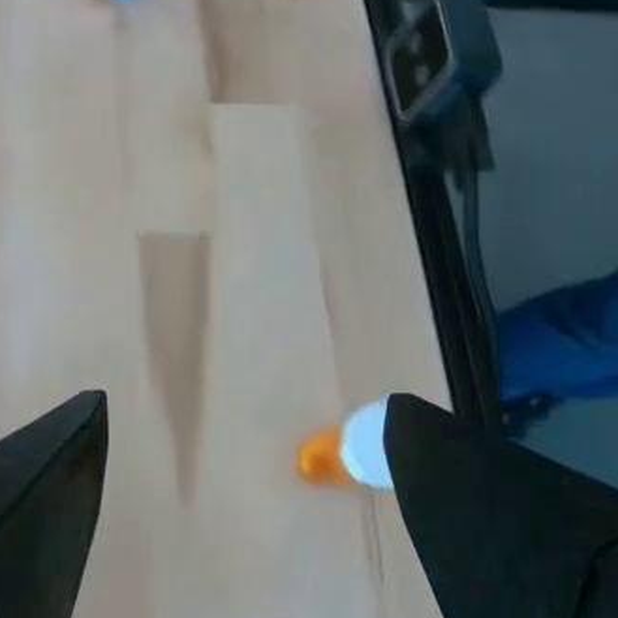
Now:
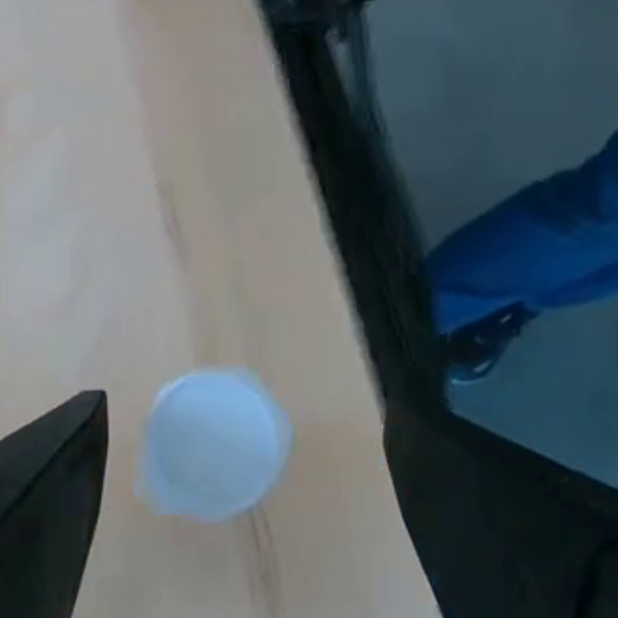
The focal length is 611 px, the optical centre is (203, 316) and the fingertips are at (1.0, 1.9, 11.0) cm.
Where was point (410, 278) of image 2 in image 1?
[488, 353]
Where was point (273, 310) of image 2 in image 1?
[391, 366]
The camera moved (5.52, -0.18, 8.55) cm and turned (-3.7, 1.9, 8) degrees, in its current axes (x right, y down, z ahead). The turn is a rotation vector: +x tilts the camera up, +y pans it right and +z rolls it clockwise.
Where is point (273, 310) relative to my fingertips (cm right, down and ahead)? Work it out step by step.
Same point in image 1: (391, 366)
Lens distortion: small
Corrected for the turn = (391, 366) rotated by (3.7, -1.9, -8) degrees = (371, 301)
Disparity in x = 371 - 273 = 98 px
Pixels from centre = 371 - 203 = 168 px
Depth = (focal length * move right - pixels from centre * move ahead) / disparity = (611 * 5.52 - 168 * 8.55) / 98 = (3372.72 - 1436.4) / 98 = 1936.32 / 98 = 19.8 cm
Right of the camera = (x - centre x) * depth / focal length = (273 - 203) * 19.8 / 611 = 2.3 cm
Down from the camera = (y - centre y) * depth / focal length = (310 - 316) * 19.8 / 611 = -0.2 cm
Offset = (right, down, depth) - fingertips = (2.3, -0.2, 19.8) - (1.0, 1.9, 11.0) = (1.3, -2.1, 8.8) cm
Is that point where the fingertips would close? no
